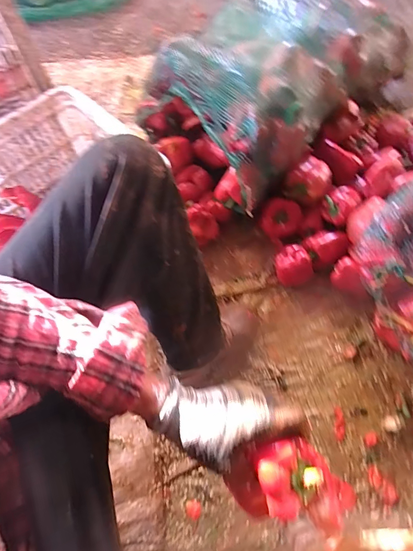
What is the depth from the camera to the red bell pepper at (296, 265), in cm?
82.9
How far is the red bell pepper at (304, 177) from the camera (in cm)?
86.8
